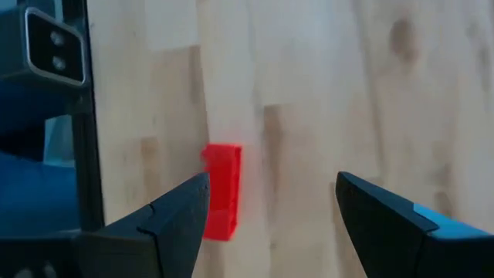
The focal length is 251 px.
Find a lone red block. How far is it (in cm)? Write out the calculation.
Position in the image: (223, 191)
Opposite edges: (221, 144), (221, 240)
Size in pixels = 240 − 144 = 96 px
Physical size ≈ 6.3 cm
Depth = focal length × physical size / size in pixels = 251 × 6.3 / 96 = 16.5 cm
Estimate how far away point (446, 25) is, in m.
0.184
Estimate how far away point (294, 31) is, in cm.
19.4
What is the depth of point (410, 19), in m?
0.186
